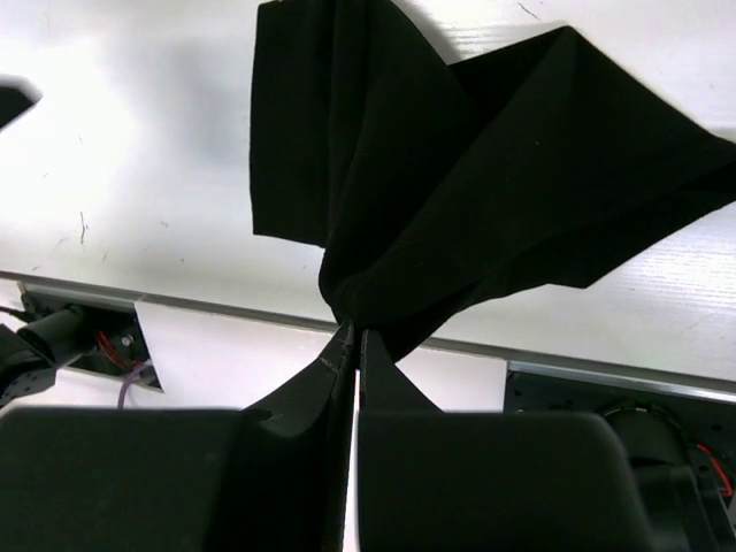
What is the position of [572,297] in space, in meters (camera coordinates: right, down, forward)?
(0.146, 0.019, 0.340)

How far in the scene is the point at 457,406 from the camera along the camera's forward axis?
40.8 centimetres

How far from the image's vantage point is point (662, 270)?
311mm

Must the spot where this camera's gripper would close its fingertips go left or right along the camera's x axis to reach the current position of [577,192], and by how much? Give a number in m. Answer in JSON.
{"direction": "right", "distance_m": 0.138}

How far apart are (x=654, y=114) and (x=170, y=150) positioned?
15.44 inches

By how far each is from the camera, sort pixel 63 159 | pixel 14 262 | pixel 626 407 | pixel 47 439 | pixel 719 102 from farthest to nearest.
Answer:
1. pixel 14 262
2. pixel 63 159
3. pixel 626 407
4. pixel 719 102
5. pixel 47 439

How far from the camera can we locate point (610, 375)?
35.0cm

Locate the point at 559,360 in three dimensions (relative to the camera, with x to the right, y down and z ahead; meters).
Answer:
(0.146, 0.071, 0.363)

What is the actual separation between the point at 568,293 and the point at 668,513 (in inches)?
6.02

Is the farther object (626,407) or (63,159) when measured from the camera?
(63,159)

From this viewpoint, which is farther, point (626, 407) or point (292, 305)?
point (292, 305)

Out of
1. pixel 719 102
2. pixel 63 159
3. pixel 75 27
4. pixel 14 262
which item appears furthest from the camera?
pixel 14 262

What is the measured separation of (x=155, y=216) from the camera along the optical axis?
0.457 meters

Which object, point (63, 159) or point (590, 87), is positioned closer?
point (590, 87)

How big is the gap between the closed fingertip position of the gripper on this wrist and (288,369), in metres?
0.338

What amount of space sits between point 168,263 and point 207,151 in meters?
0.141

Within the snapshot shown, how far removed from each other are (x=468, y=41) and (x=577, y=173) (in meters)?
0.113

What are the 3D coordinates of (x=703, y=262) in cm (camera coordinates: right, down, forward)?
(21.8, -0.7, 30.0)

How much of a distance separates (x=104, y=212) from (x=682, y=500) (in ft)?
1.806

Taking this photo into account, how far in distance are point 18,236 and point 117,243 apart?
0.168 m

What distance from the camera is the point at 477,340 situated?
1.253 ft

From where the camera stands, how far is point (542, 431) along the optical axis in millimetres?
33

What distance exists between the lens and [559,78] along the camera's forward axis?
0.925 feet

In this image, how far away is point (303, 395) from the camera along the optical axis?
8.6 centimetres

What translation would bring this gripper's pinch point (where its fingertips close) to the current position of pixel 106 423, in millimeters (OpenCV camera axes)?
(-14, -8, -116)

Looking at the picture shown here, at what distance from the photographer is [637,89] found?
27.5cm

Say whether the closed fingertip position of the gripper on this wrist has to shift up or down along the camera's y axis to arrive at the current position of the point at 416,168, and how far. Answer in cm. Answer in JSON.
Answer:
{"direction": "up", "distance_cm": 9.3}
